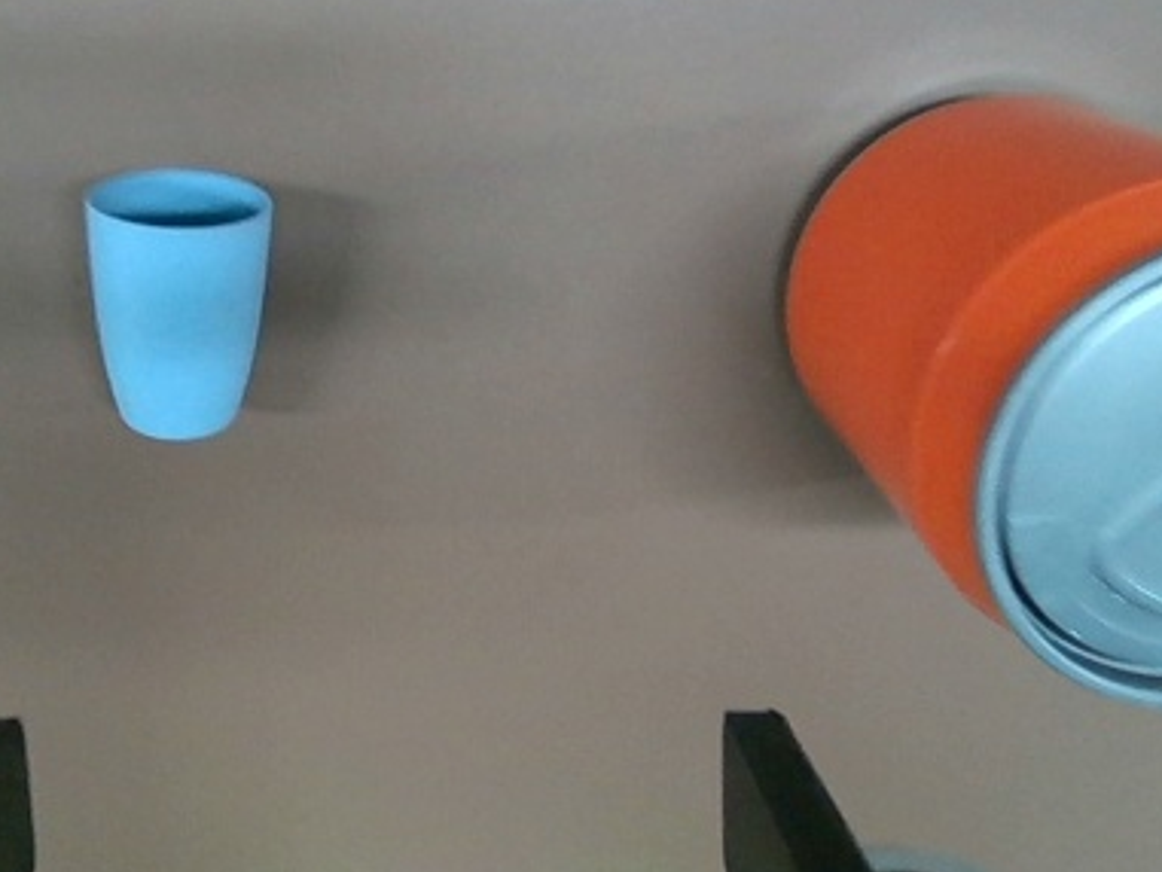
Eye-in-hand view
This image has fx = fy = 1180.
(1) What's the biggest dimension of the light-blue cup?
Solution: 124mm.
(2) gripper aperture needed for the light-blue cup?
Solution: It's about 73mm across.
(3) Do you think the can or the light-blue cup is closer to the camera?
Solution: The can is nearer the lens.
